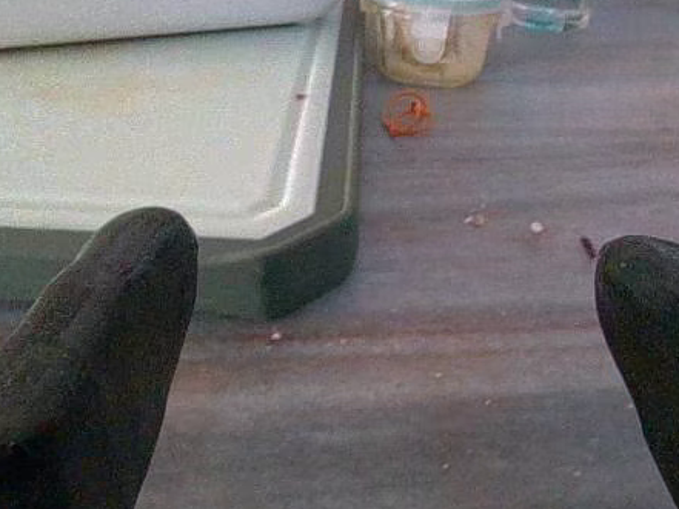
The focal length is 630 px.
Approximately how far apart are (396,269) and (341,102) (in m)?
0.072

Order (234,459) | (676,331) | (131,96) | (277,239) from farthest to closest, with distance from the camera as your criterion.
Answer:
(131,96) > (277,239) > (234,459) > (676,331)

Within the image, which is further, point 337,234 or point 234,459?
point 337,234

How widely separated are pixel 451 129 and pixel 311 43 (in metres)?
0.073

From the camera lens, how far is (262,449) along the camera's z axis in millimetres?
130

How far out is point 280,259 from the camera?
0.486 ft

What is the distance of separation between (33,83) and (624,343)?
216mm

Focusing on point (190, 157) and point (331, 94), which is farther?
point (331, 94)

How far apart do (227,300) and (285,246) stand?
0.020m

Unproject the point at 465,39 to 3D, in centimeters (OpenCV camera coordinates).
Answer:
(5.5, -9.5, 26.6)

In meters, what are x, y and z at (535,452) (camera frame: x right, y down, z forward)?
(0.041, 0.041, 0.131)

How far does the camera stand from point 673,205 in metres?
0.208

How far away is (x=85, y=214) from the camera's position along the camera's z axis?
15.8 centimetres

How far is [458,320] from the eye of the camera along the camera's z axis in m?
0.161

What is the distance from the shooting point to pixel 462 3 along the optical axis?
0.251 metres

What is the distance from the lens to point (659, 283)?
8.1 cm

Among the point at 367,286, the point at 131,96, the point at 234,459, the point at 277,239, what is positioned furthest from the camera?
the point at 131,96

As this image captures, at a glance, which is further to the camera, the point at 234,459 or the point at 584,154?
the point at 584,154

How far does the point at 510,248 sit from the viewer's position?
0.186m

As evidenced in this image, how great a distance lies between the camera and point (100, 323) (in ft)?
0.227

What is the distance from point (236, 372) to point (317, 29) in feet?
0.615

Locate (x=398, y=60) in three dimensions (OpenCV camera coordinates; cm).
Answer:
(2.7, -8.9, 27.8)

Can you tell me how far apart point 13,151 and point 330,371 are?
0.386 ft
